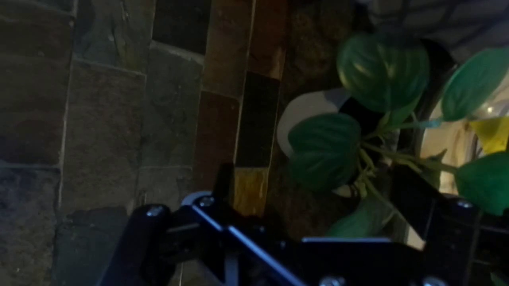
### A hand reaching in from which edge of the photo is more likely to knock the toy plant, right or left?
Right.

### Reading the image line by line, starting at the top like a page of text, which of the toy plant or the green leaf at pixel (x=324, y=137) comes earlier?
The toy plant.

